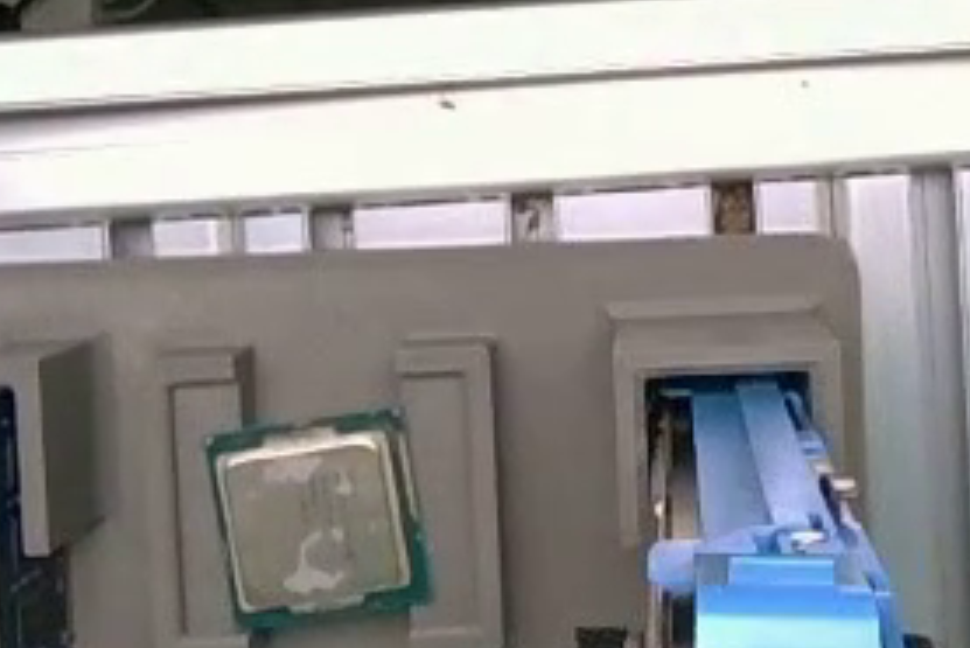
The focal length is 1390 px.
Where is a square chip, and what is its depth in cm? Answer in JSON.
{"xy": [316, 495], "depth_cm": 25.6}
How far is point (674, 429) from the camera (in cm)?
22.5
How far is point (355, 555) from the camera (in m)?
0.257
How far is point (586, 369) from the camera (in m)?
0.268
